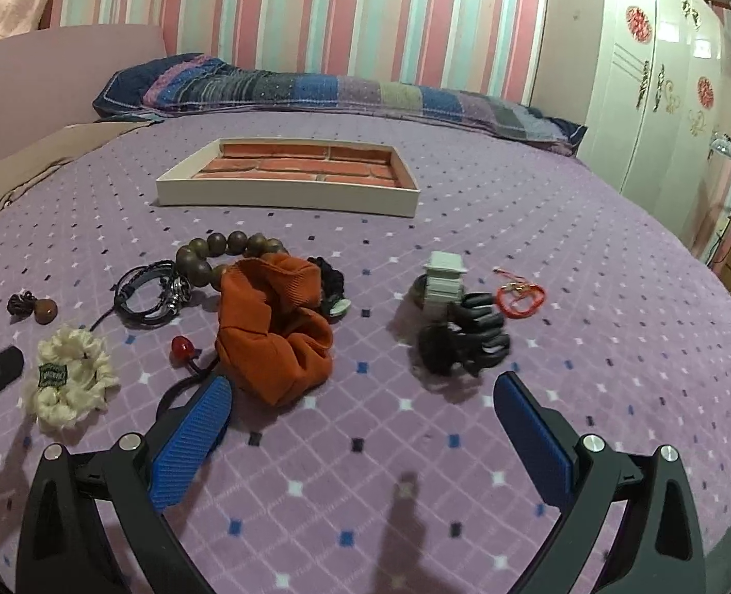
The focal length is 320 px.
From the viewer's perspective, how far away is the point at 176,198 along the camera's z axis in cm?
33.3

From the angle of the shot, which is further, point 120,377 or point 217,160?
point 217,160

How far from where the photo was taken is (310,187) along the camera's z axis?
0.341 metres

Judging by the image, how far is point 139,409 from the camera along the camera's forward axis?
143 millimetres

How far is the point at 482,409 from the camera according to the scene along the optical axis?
17.5 cm

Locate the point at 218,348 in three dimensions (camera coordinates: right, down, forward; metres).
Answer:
(-0.068, 0.024, 0.135)

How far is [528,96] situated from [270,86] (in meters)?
1.531

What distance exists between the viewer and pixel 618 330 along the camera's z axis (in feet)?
0.814

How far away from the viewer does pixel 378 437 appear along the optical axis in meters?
0.158

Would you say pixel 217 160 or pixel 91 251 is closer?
pixel 91 251

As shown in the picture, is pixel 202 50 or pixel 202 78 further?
pixel 202 50

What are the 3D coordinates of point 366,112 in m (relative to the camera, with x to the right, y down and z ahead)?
(0.007, -0.673, 1.029)

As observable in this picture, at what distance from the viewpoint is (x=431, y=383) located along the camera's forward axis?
0.613 feet

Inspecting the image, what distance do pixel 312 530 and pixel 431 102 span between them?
1.298 meters

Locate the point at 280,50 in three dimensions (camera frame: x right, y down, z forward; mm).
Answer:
(-467, -1365, 1331)

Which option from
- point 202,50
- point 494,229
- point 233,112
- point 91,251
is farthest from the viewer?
point 202,50

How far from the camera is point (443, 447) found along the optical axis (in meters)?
0.156

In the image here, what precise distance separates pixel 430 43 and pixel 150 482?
1975 mm

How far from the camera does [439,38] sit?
130.6 centimetres

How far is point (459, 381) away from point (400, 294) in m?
0.090

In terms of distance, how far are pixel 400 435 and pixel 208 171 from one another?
47.3cm

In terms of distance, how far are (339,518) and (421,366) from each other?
4.18 inches

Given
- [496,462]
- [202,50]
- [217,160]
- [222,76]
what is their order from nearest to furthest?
1. [496,462]
2. [217,160]
3. [222,76]
4. [202,50]
